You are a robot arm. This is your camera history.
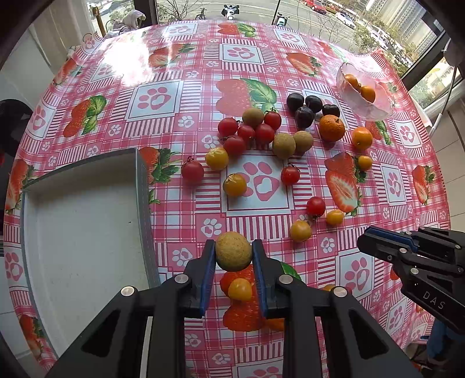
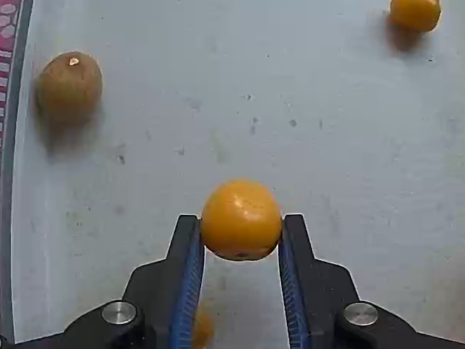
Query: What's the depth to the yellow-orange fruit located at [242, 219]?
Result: Roughly 11.1 centimeters
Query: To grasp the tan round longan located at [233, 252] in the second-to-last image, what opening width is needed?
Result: Roughly 2.3 centimeters
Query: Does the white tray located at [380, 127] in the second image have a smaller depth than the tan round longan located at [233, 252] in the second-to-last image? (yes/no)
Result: No
